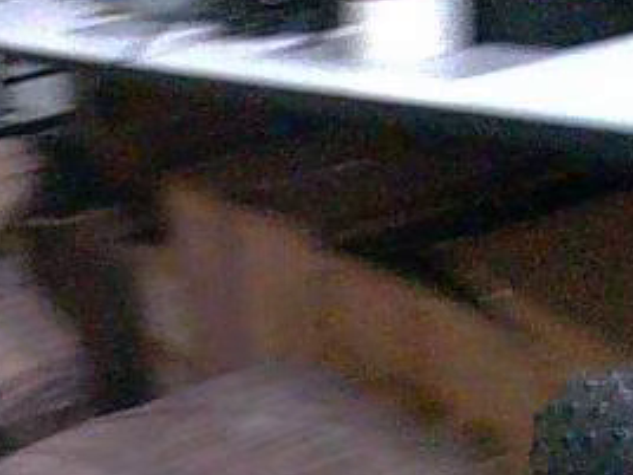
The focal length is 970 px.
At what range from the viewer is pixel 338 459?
758 millimetres

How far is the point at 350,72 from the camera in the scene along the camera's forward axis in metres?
0.76

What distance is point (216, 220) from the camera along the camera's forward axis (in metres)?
1.08

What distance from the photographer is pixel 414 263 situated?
2.732ft

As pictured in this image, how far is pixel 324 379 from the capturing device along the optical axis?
0.87 m

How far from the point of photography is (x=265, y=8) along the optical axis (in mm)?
992

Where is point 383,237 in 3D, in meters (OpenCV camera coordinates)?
(0.056, 0.003, 0.884)

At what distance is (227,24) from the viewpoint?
1.00 meters

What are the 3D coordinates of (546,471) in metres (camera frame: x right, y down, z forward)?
(0.024, 0.024, 0.102)

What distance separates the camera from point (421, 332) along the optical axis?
815 mm

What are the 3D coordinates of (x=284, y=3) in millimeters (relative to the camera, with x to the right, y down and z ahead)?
(-36, -225, 978)

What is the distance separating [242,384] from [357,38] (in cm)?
31.3

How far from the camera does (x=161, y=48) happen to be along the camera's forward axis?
0.94 metres
